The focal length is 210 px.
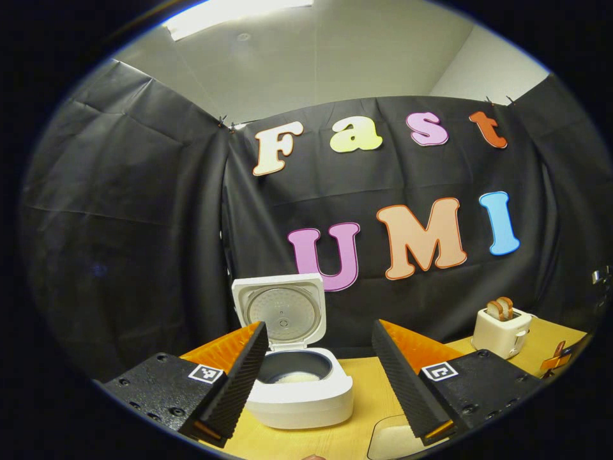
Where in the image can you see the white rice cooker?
(302, 391)

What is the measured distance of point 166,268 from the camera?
0.562 meters

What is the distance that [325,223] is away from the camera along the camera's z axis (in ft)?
2.579

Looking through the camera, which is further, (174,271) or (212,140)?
(212,140)

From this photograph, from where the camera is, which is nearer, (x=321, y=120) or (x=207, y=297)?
(x=207, y=297)

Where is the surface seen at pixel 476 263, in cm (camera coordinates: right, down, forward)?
(62.8, 14.2, 55.4)

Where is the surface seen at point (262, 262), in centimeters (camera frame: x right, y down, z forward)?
(-19.6, 16.0, 87.0)

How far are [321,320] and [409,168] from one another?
0.681 meters

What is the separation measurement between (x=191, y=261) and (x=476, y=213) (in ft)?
3.648

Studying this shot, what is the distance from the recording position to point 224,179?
0.934 meters

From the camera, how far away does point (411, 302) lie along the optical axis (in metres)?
0.637

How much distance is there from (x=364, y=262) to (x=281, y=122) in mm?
902

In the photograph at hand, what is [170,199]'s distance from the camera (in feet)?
2.058

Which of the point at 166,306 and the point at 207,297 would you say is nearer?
the point at 166,306

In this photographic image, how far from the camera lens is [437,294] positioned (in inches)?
23.87

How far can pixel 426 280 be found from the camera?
0.625m

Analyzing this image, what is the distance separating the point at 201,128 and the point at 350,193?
2.703 feet

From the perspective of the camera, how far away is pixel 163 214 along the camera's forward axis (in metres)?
0.588
